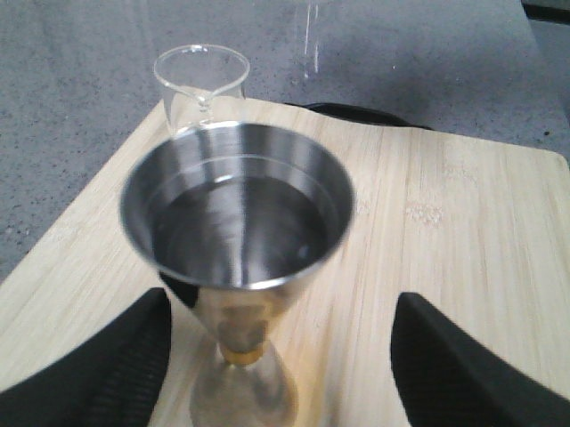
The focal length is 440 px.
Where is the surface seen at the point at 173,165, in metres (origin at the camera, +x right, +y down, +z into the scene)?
(-0.026, -0.007, 0.101)

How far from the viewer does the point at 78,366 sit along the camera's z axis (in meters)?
0.074

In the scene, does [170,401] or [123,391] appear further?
[170,401]

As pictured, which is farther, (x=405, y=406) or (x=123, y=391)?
(x=405, y=406)

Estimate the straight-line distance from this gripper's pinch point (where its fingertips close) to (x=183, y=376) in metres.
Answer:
0.083

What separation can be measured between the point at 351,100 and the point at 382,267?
0.609 feet

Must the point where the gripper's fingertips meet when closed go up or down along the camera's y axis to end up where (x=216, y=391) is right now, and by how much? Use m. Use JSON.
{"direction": "down", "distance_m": 0.033}

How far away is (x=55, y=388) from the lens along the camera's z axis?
2.65 inches

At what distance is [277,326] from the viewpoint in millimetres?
195

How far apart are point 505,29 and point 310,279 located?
505 millimetres

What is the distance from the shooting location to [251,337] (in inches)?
4.22

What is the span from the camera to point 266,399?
15.2 centimetres

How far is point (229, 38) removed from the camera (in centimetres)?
43.4

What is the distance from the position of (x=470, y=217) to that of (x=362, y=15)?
324 mm

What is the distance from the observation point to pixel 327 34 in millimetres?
454

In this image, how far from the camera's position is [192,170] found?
0.343 feet

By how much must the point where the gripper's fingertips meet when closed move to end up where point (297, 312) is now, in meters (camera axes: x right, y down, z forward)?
(0.006, 0.020, 0.083)

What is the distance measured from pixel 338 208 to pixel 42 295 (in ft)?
0.535

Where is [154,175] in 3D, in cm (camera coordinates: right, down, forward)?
(-2.9, -0.4, 9.7)

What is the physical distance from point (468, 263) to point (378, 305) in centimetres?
5.8

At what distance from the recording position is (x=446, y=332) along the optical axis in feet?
0.306

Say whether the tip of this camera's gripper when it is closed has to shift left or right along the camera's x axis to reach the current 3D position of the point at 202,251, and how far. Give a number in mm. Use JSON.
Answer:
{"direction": "left", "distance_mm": 19}

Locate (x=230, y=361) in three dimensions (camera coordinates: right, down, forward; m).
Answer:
(-0.017, 0.051, 0.135)

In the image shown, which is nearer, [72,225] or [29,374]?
[29,374]

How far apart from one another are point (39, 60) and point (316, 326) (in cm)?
34.3

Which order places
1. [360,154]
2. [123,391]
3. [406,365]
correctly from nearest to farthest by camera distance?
[123,391] → [406,365] → [360,154]

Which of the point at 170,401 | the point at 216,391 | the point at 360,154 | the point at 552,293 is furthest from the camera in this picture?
the point at 360,154
